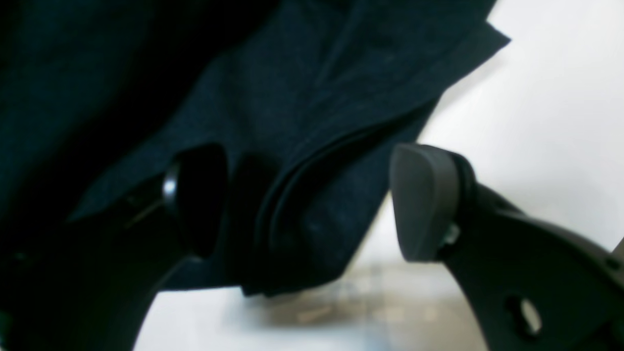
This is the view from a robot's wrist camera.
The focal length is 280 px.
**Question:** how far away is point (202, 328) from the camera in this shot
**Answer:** 139 mm

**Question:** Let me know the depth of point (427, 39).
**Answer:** 150 mm

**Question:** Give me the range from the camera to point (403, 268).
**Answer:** 137 mm

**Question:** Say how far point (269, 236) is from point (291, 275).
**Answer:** 22 mm

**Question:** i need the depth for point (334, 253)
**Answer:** 138 mm

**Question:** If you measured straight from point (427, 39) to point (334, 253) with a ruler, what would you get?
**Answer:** 124 mm

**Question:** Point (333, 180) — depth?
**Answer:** 145 mm

